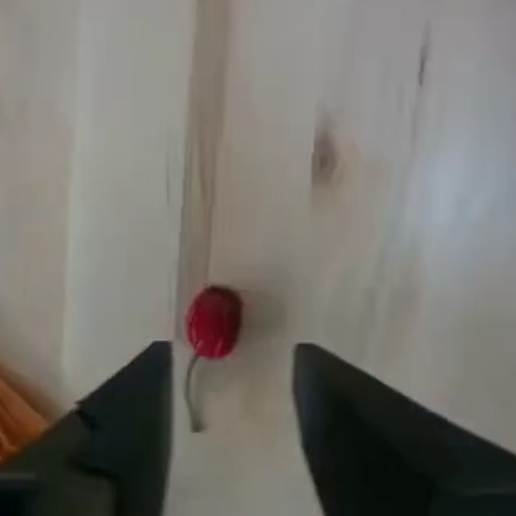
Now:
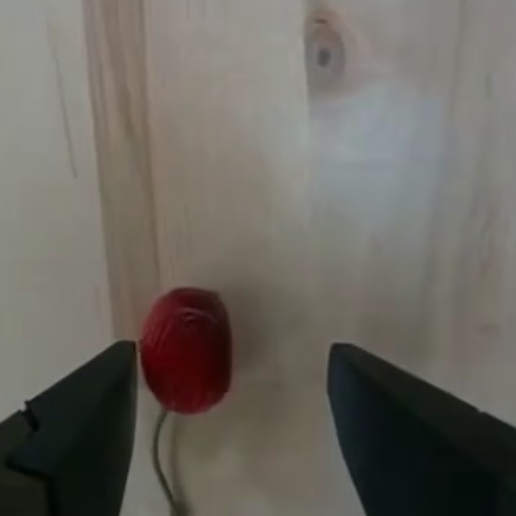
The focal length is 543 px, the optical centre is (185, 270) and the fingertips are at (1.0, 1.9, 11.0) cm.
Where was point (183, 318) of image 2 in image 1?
[214, 305]
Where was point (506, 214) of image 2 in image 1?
[427, 268]
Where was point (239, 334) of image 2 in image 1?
[248, 316]
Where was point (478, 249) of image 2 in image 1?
[405, 286]
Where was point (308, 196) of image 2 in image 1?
[303, 242]
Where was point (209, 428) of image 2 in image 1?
[224, 372]
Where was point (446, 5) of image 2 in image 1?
[403, 142]
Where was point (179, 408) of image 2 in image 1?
[206, 355]
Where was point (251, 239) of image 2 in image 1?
[265, 260]
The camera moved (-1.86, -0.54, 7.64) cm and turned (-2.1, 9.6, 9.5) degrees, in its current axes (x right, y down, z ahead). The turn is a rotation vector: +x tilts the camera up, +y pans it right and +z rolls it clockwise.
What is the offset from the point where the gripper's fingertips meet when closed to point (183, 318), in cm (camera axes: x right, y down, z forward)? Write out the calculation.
In image 1: (214, 305)
Lens distortion: small
With the camera's turn undone = (214, 305) rotated by (2.1, -9.6, -9.5) degrees = (127, 287)
Disparity in x = 127 - 183 = -56 px
Pixels from centre = 127 - 185 = -58 px
Depth = (focal length × move right - pixels from centre × move ahead) / disparity = (543 × (-1.86) - (-58) × 7.64) / (-56) = (-1009.98 - (-443.12)) / (-56) = -566.86 / (-56) = 10.1 cm
Right of the camera = (x - centre x) × depth / focal length = (183 - 185) × 10.1 / 543 = 0.0 cm
Down from the camera = (y - centre y) × depth / focal length = (318 - 270) × 10.1 / 543 = 0.9 cm
Offset = (right, down, depth) - fingertips = (0.0, 0.9, 10.1) - (1.0, 1.9, 11.0) = (-1.0, -1.0, -0.9) cm
If I closed now, would that point be between the fingertips? maybe
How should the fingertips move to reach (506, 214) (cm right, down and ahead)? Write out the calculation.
In image 1: (427, 268)
Lens distortion: small
With the camera's turn undone = (427, 268) rotated by (2.1, -9.6, -9.5) degrees = (320, 218)
Disparity in x = 320 - 506 = -186 px
Pixels from centre = 320 - 185 = 135 px
Depth = (focal length × move right - pixels from centre × move ahead) / disparity = (543 × (-1.86) - 135 × 7.64) / (-186) = (-1009.98 - 1031.4) / (-186) = -2041.38 / (-186) = 11.0 cm
Right of the camera = (x - centre x) × depth / focal length = (506 - 185) × 11.0 / 543 = 6.5 cm
Down from the camera = (y - centre y) × depth / focal length = (214 - 270) × 11.0 / 543 = -1.1 cm
Offset = (right, down, depth) - fingertips = (6.5, -1.1, 11.0) - (1.0, 1.9, 11.0) = (5.5, -3.0, 0.0) cm
If I closed now, would that point be between the fingertips? no
